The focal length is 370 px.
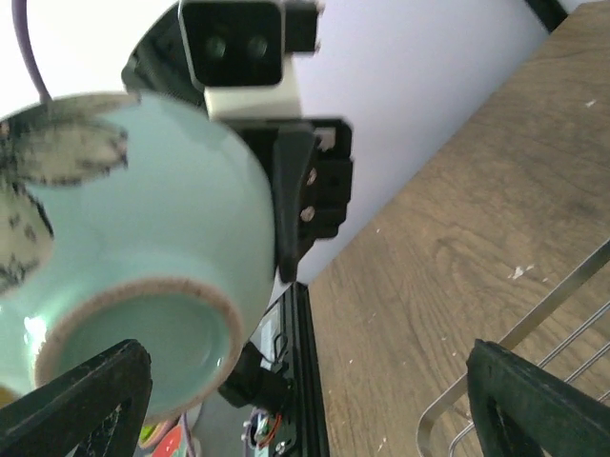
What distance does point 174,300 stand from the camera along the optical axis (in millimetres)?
100

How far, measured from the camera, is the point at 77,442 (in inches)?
2.59

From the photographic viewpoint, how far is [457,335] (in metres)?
0.43

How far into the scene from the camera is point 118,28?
0.62 meters

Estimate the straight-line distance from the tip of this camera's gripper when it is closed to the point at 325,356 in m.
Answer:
0.55

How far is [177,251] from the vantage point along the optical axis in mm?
102

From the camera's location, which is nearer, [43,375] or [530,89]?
[43,375]

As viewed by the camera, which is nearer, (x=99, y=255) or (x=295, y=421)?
(x=99, y=255)

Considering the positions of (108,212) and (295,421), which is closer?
(108,212)

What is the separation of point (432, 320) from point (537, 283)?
134 millimetres

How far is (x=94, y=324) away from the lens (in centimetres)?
9.4

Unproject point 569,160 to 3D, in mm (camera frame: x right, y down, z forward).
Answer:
(321, -82, 444)

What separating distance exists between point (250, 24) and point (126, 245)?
0.11 meters

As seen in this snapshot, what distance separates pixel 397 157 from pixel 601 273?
18.92 inches

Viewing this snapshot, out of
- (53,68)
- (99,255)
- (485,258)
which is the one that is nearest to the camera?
(99,255)

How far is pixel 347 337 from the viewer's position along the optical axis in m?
0.60

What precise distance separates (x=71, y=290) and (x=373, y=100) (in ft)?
2.33

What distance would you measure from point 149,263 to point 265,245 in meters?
0.04

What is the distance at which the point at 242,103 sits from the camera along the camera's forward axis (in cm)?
19.2

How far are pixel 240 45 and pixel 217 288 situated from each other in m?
0.11

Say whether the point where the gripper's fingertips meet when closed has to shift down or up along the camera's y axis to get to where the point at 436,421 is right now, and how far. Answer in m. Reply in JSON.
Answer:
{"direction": "down", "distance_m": 0.170}

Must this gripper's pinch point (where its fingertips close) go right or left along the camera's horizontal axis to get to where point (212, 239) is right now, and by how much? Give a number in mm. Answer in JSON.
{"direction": "left", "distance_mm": 29}

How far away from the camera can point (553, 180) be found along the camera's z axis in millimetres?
446

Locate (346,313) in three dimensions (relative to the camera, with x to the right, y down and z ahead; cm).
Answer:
(7.5, 14.7, 64.0)

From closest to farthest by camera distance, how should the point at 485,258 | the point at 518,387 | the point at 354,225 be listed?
the point at 518,387
the point at 485,258
the point at 354,225

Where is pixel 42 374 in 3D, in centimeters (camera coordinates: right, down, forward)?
(-6.4, 3.6, 9.0)

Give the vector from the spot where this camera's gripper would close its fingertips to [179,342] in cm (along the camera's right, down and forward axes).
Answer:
(-3.8, -0.1, 1.3)
